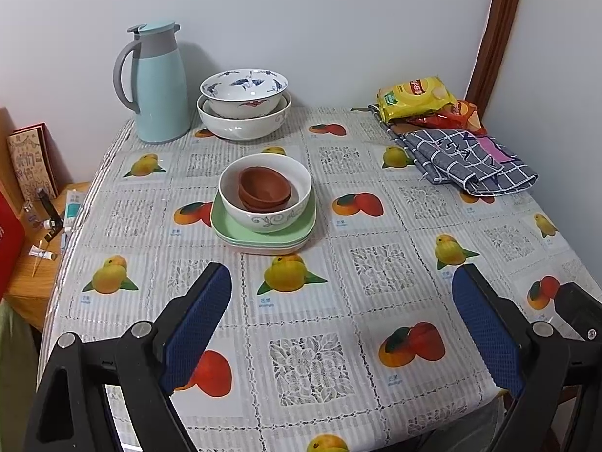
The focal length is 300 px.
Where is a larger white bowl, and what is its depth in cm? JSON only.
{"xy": [228, 128], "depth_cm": 50.9}
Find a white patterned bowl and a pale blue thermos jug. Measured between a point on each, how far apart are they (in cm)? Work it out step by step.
White patterned bowl: at (263, 223), depth ≈ 34.6 cm
Pale blue thermos jug: at (157, 79), depth ≈ 45.7 cm
Difference in the image plane ≈ 34.6 cm
Depth difference = 45.7 − 34.6 = 11.1 cm
Straight-line distance = √(difference in the image plane² + depth difference²) = √(34.6² + 11.1²) = 36.3 cm
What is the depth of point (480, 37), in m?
0.748
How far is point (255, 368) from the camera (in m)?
0.260
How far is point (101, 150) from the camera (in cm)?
60.9
